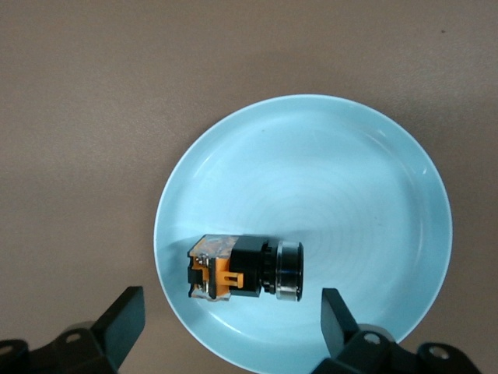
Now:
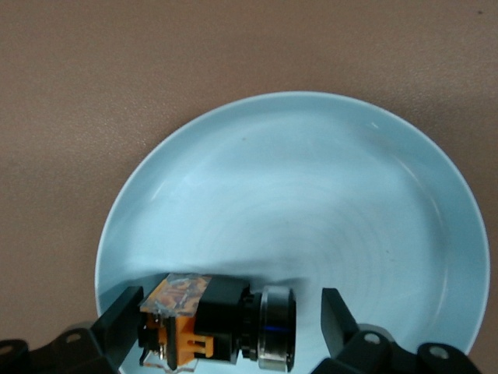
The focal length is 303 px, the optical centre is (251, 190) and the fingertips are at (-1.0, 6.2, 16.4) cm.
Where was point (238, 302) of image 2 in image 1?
[261, 251]
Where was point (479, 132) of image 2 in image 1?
[446, 124]
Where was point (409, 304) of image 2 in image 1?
[394, 259]
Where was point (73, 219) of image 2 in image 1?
[134, 193]
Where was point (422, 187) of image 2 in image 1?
[404, 170]
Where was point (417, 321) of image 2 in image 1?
[400, 273]
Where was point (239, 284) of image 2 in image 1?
[260, 239]
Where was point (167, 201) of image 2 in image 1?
[205, 179]
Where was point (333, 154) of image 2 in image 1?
[332, 143]
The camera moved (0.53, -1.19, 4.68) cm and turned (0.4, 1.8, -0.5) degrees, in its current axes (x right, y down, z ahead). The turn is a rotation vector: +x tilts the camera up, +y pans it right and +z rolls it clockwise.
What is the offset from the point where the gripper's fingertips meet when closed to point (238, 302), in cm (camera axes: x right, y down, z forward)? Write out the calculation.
Match in image 1: (261, 251)
Lens distortion: small
Without the rotation = (261, 251) rotated by (-0.4, -1.8, 0.5) degrees = (251, 253)
Shift in y = 253 − 302 = -49 px
Pixels from centre = 253 − 190 = 63 px
Depth = (focal length × move down − pixels from centre × move ahead) ÷ shift = (303 × (-1.19) − 63 × 4.68) ÷ (-49) = (-360.57 − 294.84) ÷ (-49) = -655.41 ÷ (-49) = 13.4 cm
Right of the camera = (x − centre x) × depth ÷ focal length = (238 − 251) × 13.4 ÷ 303 = -0.6 cm
Down from the camera = (y − centre y) × depth ÷ focal length = (302 − 190) × 13.4 ÷ 303 = 5.0 cm
From the fingertips = (right, down, depth) − fingertips = (-0.6, 5.0, 13.4) − (-1.0, 6.2, 16.4) = (0.4, -1.2, -3.0) cm
Between the fingers? maybe
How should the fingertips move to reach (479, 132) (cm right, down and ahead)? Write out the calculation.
Match in image 1: (446, 124)
Lens distortion: small
Without the rotation = (446, 124) rotated by (-0.4, -1.8, 0.5) degrees = (433, 129)
Shift in x = 433 − 479 = -46 px
Pixels from centre = 433 − 251 = 182 px
Depth = (focal length × move right − pixels from centre × move ahead) ÷ shift = (303 × 0.53 − 182 × 4.68) ÷ (-46) = (160.59 − 851.76) ÷ (-46) = -691.17 ÷ (-46) = 15.0 cm
Right of the camera ≈ 11.5 cm
Down from the camera ≈ -2.9 cm
From the fingertips = (right, down, depth) − fingertips = (11.5, -2.9, 15.0) − (-1.0, 6.2, 16.4) = (12.5, -9.1, -1.4) cm
Between the fingers? no
